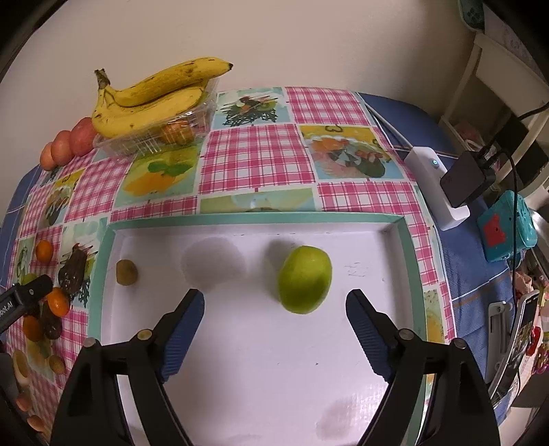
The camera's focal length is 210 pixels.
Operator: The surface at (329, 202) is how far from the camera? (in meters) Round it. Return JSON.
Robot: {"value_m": 0.20}
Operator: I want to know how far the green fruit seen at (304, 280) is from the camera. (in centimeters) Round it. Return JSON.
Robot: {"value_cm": 14}
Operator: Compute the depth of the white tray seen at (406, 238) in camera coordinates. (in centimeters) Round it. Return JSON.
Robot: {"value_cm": 16}
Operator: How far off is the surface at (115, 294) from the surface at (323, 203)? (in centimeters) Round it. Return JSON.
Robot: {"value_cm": 23}
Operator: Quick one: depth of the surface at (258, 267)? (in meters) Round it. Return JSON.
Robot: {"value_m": 0.18}
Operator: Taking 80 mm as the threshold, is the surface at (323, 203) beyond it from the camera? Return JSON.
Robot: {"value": true}
